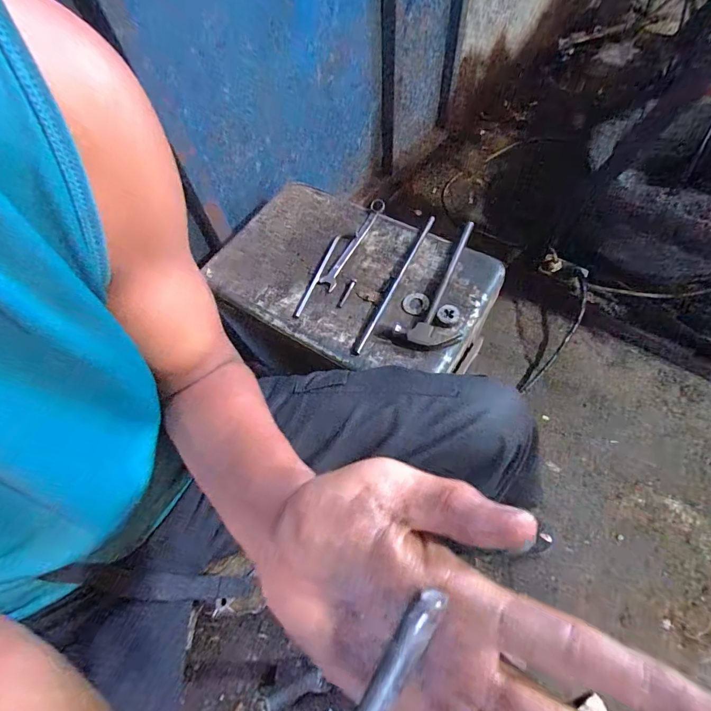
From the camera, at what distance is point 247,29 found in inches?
26.61

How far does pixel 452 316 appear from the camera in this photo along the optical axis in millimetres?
628

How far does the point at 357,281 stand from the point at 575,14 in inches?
71.08

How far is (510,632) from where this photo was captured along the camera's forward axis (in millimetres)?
142

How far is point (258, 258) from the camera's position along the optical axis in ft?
2.436

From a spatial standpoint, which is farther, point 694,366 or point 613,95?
point 613,95

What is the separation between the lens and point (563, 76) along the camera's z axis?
149.7 centimetres

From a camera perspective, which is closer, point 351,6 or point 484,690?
point 484,690

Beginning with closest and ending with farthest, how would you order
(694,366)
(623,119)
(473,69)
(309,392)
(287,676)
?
(309,392)
(287,676)
(694,366)
(623,119)
(473,69)

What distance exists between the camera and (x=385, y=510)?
16.4 centimetres

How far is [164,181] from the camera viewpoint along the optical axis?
0.720 ft

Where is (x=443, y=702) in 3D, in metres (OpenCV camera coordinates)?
(0.034, 0.136, 0.152)

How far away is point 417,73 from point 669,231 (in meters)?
0.804

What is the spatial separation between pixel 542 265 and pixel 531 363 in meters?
0.287

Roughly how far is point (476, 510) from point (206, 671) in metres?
0.879

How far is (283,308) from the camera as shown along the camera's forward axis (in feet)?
2.239

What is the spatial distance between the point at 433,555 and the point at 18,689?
0.328 metres

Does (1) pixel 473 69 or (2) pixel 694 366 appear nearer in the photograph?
(2) pixel 694 366

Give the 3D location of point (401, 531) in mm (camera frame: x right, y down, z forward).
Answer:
(20, 74, 164)

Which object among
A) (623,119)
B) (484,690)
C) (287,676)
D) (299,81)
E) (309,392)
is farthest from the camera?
(623,119)

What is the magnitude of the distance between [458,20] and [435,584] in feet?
4.895

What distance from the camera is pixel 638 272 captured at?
1.015 metres

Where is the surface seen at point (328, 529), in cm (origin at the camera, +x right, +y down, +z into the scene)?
(-1.1, 7.4, 16.6)
